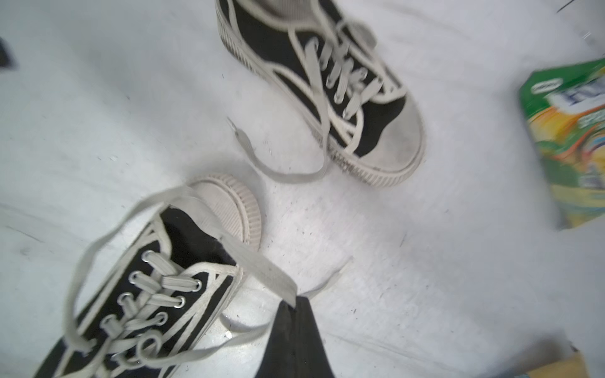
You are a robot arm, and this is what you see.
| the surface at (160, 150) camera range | 0.219 m. |
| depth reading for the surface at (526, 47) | 0.256 m. |
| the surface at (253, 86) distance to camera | 0.231 m. |
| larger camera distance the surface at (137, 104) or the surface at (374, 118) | The surface at (137, 104). |
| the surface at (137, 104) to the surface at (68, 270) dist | 0.166 m. |
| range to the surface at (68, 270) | 0.204 m. |
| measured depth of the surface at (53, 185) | 0.210 m. |
